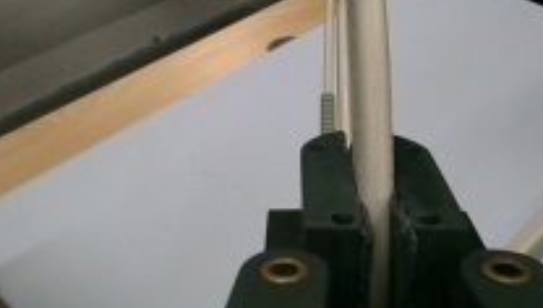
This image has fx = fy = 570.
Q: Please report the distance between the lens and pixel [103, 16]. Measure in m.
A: Approximately 1.811 m
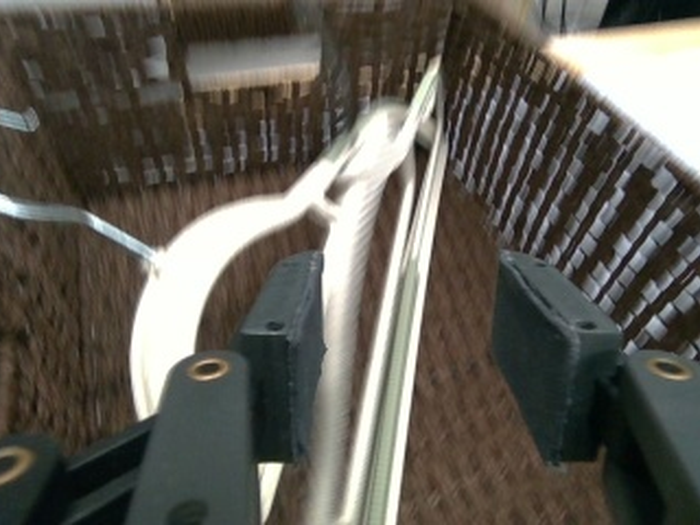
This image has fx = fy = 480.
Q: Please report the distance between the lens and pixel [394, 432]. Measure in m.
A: Approximately 0.229 m
